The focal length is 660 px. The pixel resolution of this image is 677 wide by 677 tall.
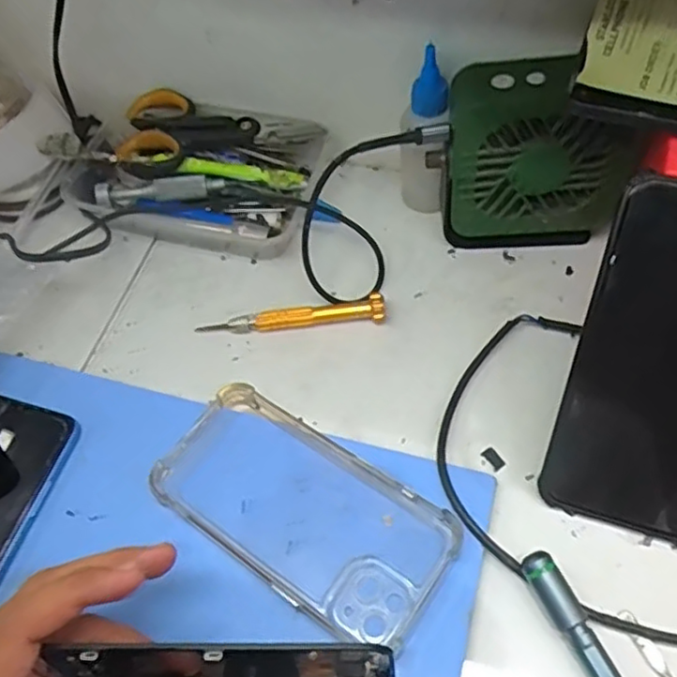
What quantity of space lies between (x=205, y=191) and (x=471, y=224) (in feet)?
0.569

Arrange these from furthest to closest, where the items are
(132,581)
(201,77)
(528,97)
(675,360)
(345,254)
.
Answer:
(201,77) → (345,254) → (528,97) → (675,360) → (132,581)

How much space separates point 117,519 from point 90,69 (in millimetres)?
306

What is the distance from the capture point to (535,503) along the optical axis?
34.2 centimetres

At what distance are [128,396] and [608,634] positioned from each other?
0.896 feet

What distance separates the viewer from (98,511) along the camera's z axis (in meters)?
0.348

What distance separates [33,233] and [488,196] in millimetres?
313

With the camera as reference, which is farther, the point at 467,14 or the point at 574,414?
the point at 467,14

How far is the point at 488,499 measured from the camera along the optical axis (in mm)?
342

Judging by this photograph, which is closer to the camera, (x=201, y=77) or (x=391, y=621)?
(x=391, y=621)

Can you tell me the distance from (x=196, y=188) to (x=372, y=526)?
244 mm

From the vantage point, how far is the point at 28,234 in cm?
46.1

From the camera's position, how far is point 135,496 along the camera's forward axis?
1.137 feet

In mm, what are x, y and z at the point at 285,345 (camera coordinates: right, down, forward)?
(-32, 4, 400)

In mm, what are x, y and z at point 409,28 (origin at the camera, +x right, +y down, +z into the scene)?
(41, -179, 384)

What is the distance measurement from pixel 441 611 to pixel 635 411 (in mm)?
131

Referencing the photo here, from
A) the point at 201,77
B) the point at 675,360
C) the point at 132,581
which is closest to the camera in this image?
the point at 132,581

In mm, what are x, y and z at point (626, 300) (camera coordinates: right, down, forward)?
(131, -17, 307)

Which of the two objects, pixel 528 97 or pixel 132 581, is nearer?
pixel 132 581

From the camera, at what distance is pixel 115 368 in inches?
15.64

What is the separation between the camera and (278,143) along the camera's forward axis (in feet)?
1.479

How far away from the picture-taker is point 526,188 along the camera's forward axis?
15.37 inches

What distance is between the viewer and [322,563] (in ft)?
1.056
